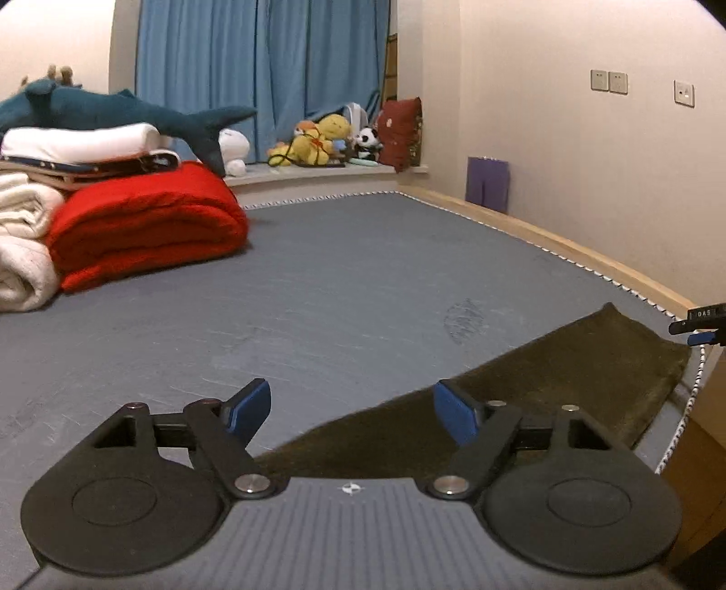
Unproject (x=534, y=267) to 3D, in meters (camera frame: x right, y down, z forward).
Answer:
(0.469, -0.093, 0.799)

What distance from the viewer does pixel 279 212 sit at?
1285 mm

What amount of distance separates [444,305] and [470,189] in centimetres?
99.9

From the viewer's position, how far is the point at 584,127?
38.18 inches

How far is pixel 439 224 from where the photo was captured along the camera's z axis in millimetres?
1122

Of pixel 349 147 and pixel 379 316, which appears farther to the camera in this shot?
pixel 349 147

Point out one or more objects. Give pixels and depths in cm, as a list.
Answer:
- plush shark (114, 114): 70.8 cm
- olive corduroy pants (567, 377): 39.7 cm
- grey mattress (318, 291): 68.9 cm
- folded red blanket (145, 227): 72.3 cm
- blue curtain (254, 68): 157.5 cm

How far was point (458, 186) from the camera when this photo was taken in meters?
1.65

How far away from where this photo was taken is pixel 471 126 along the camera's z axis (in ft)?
4.93

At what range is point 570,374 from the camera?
0.40 metres

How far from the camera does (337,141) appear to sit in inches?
60.30

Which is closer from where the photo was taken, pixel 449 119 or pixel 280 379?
pixel 280 379

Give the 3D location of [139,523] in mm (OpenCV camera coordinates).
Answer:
(-39, 40, 43)

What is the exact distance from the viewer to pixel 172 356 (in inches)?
19.10

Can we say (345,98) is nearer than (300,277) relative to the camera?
No

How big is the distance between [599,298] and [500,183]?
35.22 inches

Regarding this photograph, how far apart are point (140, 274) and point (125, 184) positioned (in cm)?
25.0

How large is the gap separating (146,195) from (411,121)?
1.23 meters
